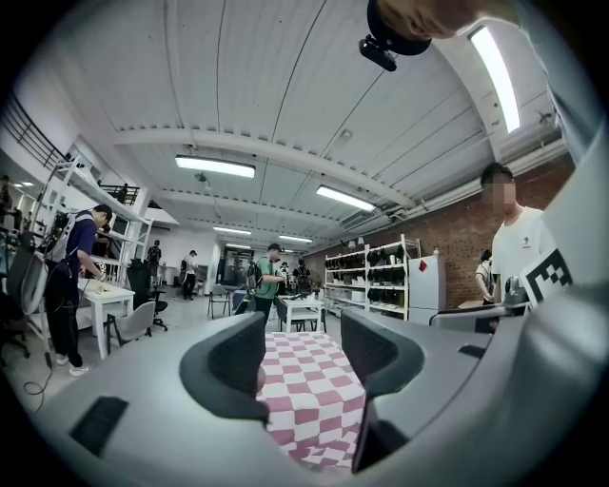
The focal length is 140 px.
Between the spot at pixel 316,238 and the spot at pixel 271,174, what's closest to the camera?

spot at pixel 271,174

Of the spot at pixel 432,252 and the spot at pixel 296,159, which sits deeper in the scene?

spot at pixel 432,252

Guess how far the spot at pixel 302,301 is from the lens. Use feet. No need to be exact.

7

